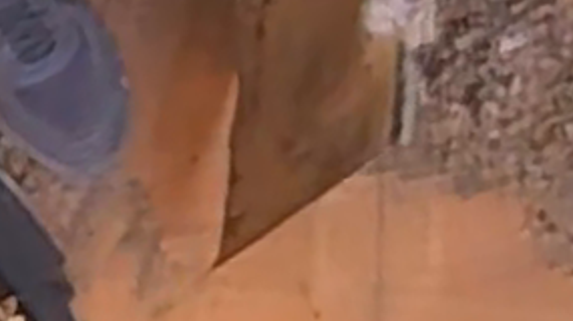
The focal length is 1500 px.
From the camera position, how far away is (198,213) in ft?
3.679

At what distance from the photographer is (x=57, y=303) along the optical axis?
3.487 ft

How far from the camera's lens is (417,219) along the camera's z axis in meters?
1.140

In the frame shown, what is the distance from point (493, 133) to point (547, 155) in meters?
0.044

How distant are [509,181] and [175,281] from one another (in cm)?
26.5

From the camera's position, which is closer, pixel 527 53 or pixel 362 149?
pixel 362 149

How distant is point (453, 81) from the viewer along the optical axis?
1.172m

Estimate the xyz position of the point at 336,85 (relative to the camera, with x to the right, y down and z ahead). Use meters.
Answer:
(0.034, -0.051, 1.017)

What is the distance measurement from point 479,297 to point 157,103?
281 mm

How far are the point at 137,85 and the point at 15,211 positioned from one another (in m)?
0.145

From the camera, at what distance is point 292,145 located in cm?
104.7

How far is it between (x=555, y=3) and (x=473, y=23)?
0.068 metres

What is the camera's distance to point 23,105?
1073 mm

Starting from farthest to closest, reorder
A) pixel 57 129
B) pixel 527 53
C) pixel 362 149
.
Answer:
pixel 527 53 → pixel 57 129 → pixel 362 149

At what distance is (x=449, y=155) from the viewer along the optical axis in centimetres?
115.7

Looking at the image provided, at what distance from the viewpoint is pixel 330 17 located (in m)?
1.074

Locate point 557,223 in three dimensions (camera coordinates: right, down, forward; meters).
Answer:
(0.202, 0.047, 1.152)

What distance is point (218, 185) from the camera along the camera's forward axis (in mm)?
1119

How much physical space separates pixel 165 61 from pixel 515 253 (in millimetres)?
300

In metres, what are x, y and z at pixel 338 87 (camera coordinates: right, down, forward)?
(0.035, -0.049, 1.014)

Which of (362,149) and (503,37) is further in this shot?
(503,37)

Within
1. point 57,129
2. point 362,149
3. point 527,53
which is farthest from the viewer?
point 527,53
